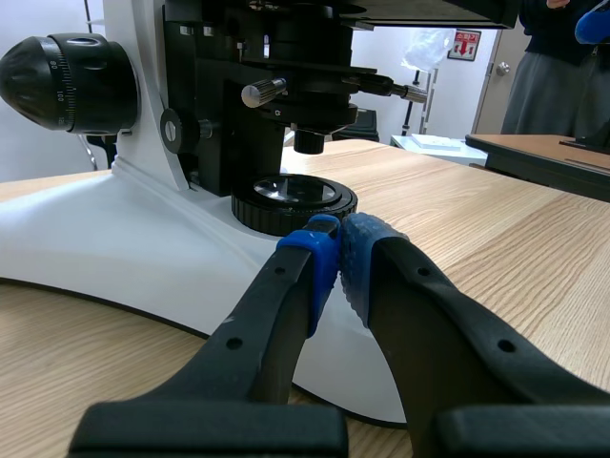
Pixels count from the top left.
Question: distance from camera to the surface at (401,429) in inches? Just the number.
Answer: 6.5

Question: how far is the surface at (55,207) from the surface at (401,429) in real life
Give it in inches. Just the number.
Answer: 8.9

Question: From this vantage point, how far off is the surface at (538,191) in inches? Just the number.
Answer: 21.9

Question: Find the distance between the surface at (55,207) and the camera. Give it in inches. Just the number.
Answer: 8.8

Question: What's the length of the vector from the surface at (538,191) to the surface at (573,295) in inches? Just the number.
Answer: 12.7

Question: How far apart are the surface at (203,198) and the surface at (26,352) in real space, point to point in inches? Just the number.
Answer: 4.7

